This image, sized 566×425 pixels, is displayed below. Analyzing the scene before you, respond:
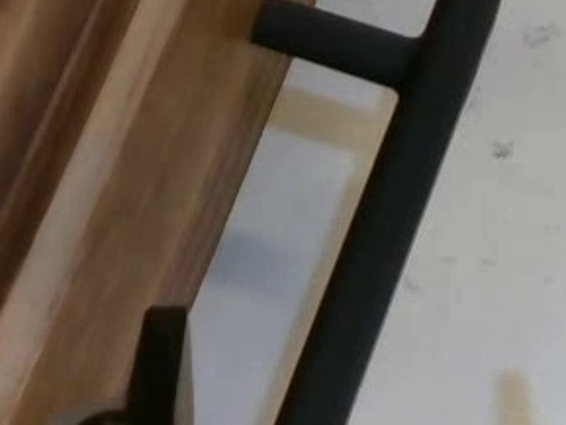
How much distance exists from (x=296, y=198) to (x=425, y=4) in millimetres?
73

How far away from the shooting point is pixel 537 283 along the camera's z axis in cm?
34.1

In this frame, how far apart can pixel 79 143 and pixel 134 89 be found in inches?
0.62

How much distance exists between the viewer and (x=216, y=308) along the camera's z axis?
35.3cm

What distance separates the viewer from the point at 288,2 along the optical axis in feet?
0.982

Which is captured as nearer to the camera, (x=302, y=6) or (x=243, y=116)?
(x=302, y=6)

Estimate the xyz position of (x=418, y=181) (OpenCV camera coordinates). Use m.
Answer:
(0.032, -0.007, 0.281)

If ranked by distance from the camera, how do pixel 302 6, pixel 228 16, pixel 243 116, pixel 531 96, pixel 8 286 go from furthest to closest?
pixel 531 96 → pixel 243 116 → pixel 302 6 → pixel 228 16 → pixel 8 286

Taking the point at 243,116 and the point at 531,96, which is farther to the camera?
the point at 531,96

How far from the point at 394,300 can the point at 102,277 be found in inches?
4.62

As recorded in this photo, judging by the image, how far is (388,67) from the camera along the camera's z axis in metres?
0.291

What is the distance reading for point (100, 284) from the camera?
0.829 feet

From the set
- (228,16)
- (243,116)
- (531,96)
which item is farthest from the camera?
(531,96)

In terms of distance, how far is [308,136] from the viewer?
0.363 metres

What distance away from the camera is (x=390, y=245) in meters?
0.278

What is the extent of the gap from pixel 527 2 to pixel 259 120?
9.1 cm

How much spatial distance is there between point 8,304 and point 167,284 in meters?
0.086

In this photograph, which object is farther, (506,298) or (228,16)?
(506,298)

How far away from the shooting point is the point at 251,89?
0.322 meters

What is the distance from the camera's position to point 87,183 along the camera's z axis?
0.232 m

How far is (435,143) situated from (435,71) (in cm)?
1.8

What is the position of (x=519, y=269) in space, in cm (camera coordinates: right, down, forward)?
(6.7, 1.6, 34.3)

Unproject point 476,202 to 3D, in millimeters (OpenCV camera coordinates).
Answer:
(56, -3, 349)
